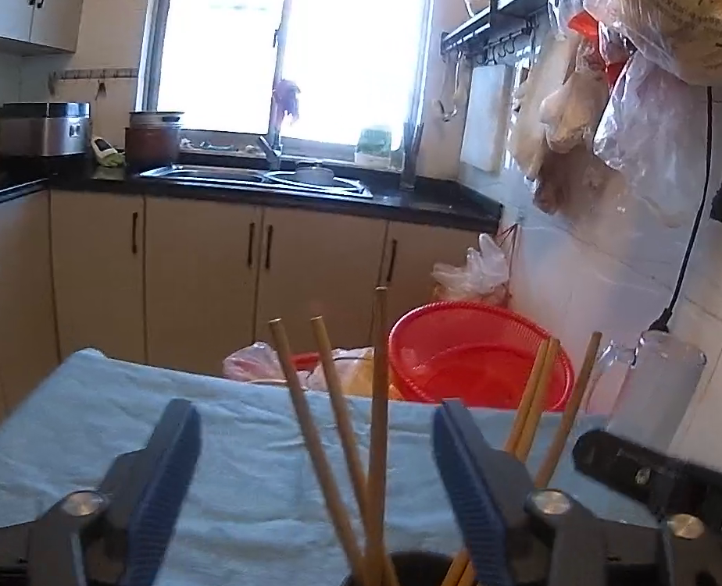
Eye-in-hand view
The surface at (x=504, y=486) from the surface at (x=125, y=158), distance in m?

roughly 1.88 meters

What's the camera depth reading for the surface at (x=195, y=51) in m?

About 1.76 meters.

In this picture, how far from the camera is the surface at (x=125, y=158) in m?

It's roughly 1.63 meters from the lens.

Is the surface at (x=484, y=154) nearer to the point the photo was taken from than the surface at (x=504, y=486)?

no

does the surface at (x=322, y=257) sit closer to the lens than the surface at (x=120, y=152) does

yes

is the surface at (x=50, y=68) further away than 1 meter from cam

yes

